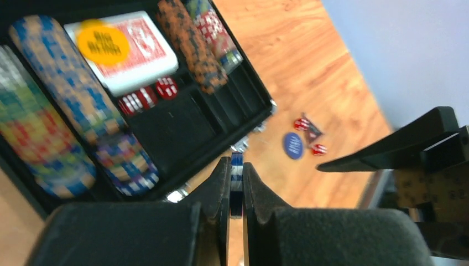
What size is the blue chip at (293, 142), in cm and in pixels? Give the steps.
Actual span: about 4.6 cm
Opposite edges: (293, 132), (293, 158)
Apparent span = 158 - 132 = 26 px
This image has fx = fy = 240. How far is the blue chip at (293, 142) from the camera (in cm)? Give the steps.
Depth = focal length * actual span / apparent span = 240 * 4.6 / 26 = 42.5 cm
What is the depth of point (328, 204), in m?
0.43
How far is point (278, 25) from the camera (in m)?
0.49
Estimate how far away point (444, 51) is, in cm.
58.5
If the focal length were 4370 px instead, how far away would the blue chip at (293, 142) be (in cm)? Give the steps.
Depth = focal length * actual span / apparent span = 4370 * 4.6 / 26 = 773.2 cm
